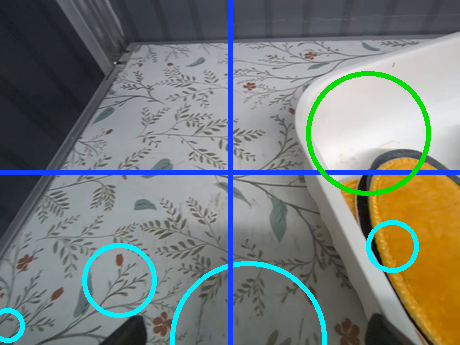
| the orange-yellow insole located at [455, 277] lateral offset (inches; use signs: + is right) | 4.5 |
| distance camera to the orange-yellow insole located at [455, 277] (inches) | 5.1 |
